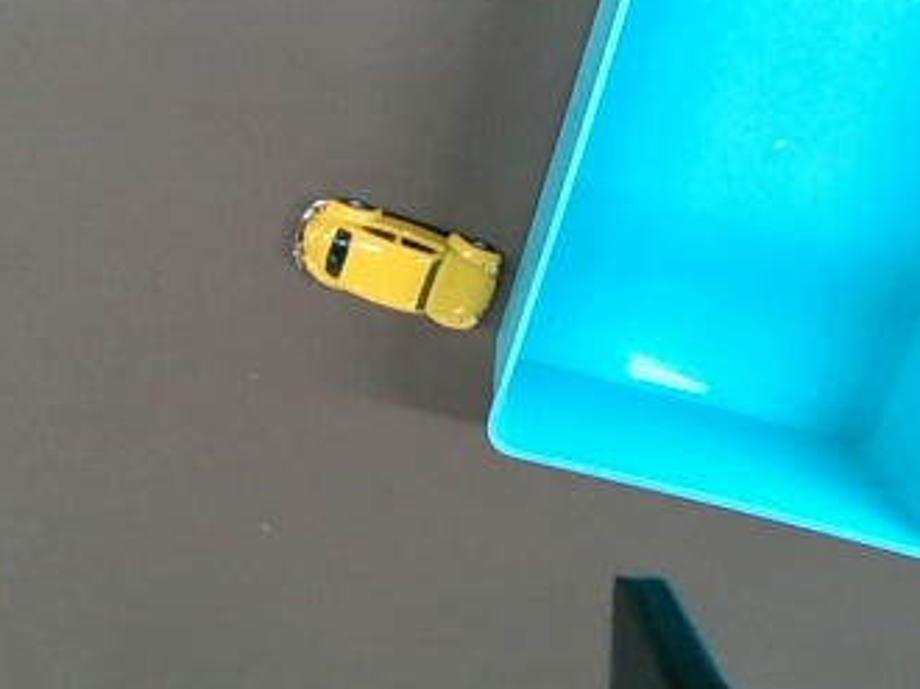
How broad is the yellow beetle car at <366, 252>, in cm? That'd be about 4.5 cm.
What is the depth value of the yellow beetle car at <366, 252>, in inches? About 21.8 in from the camera.
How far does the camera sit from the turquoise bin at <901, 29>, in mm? It's 546 mm away.
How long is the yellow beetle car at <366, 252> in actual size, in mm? 107 mm.
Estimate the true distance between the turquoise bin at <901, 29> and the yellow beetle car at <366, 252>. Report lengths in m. Around 0.295 m, point to point.
